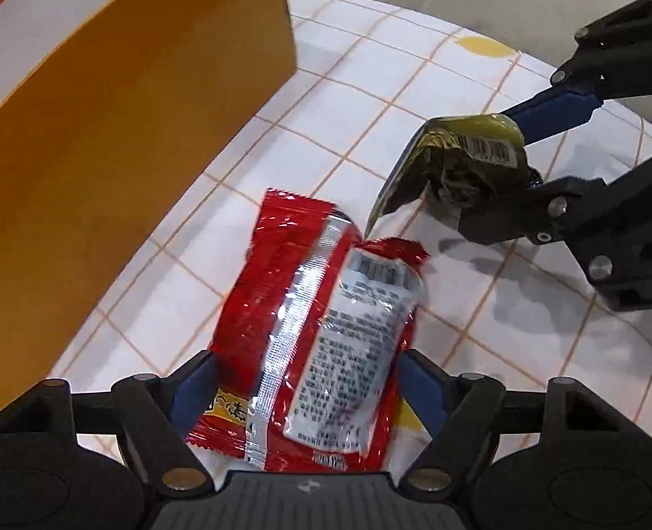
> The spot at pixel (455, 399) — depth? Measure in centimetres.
10.0 centimetres
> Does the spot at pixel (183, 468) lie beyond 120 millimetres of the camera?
No
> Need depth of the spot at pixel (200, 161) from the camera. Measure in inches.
8.2 inches
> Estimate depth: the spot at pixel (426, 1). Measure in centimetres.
30.8 centimetres
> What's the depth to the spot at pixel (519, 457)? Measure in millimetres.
63 millimetres
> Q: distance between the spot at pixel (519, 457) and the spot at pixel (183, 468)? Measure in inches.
2.3 inches
